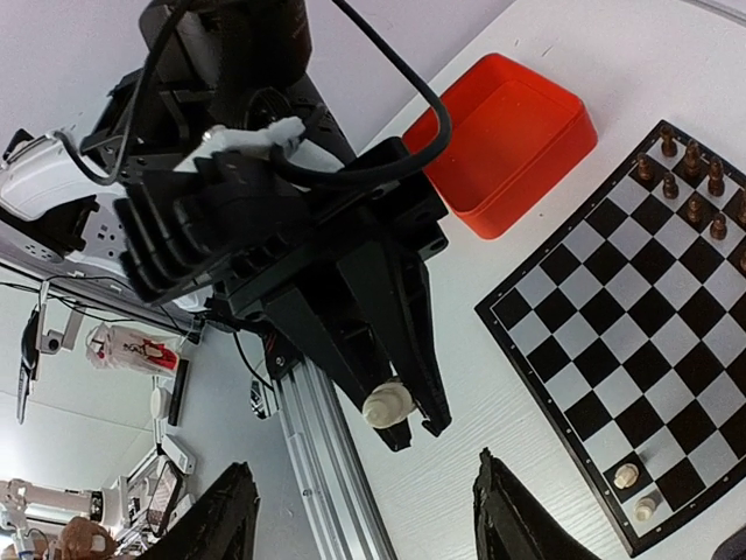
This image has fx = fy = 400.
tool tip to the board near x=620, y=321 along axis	0.180 m.
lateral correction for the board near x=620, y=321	Right.
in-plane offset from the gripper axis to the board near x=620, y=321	Right: 0.217 m, down: 0.071 m.
